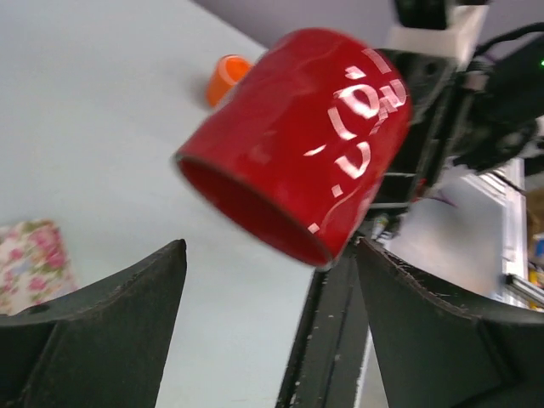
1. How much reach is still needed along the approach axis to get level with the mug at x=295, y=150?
0.9 centimetres.
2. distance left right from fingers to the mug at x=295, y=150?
0.9 centimetres right.
